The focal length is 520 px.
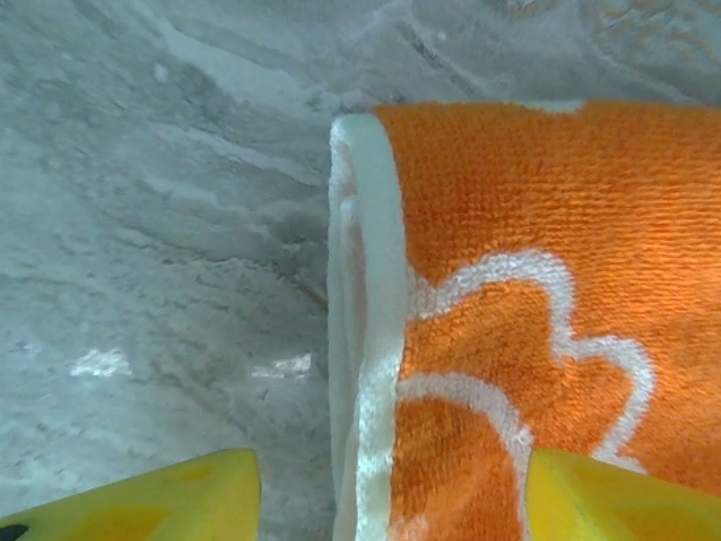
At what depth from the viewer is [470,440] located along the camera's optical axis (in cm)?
10.3

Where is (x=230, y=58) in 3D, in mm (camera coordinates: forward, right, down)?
(95, -23, -38)

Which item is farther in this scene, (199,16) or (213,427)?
(213,427)

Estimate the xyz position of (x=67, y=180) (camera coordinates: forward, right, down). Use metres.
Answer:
(0.095, -0.053, -0.016)

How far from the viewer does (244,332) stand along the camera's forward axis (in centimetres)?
11.0

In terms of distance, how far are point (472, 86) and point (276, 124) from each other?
0.134ft

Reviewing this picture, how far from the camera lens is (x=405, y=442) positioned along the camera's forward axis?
3.79 inches

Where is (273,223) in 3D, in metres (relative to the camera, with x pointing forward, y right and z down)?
(0.105, -0.017, -0.009)

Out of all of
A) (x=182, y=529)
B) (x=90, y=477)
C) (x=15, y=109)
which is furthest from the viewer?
(x=90, y=477)

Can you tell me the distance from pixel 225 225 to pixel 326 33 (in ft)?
0.135

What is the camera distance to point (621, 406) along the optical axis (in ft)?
0.379

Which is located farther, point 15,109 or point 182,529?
point 15,109

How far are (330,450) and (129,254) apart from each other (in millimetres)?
63

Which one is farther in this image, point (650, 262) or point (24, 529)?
point (650, 262)

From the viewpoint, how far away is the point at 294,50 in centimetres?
9.7

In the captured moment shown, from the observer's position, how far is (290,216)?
105 mm

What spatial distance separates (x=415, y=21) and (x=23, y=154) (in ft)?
0.246

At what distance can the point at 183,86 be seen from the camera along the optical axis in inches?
3.73

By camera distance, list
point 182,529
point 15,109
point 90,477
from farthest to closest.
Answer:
point 90,477 → point 15,109 → point 182,529

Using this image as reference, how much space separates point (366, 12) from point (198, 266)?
59mm

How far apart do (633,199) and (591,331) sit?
0.028 meters

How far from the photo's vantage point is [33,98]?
3.56 inches

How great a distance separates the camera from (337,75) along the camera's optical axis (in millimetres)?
100
